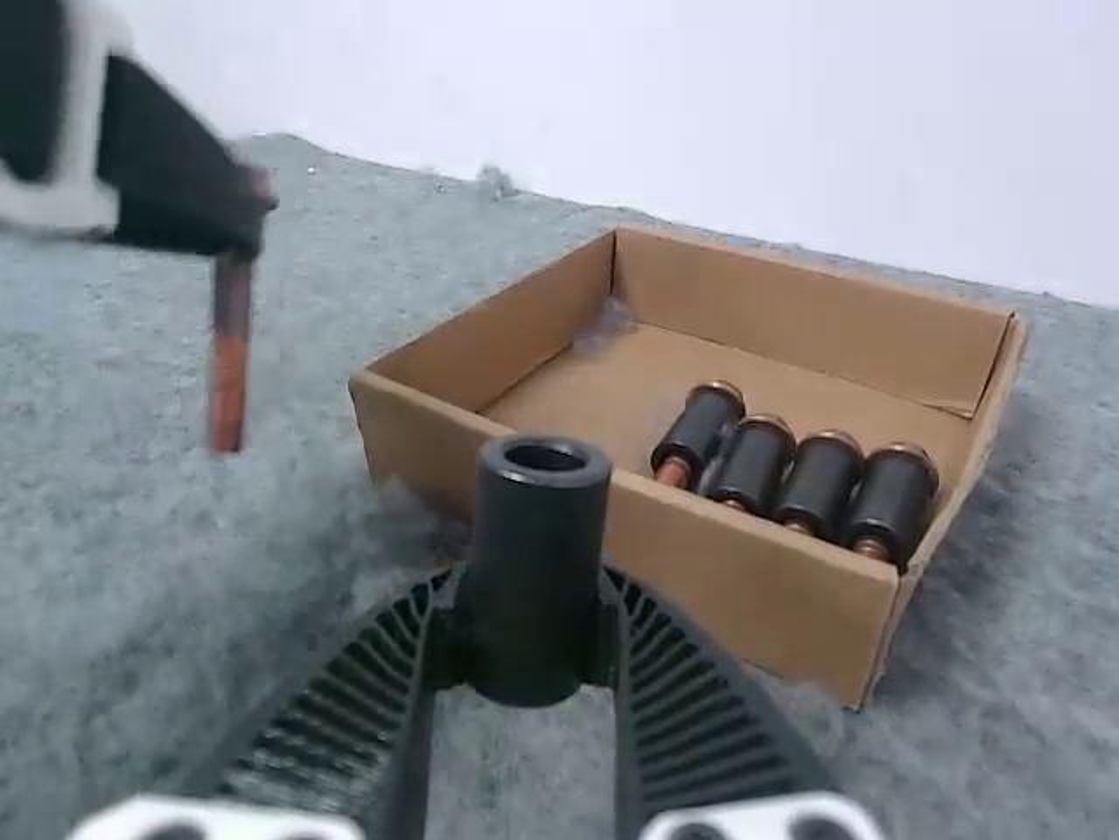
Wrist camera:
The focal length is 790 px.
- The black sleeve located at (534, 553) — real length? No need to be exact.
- ~4 centimeters
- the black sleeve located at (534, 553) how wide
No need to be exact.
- ~2 centimeters
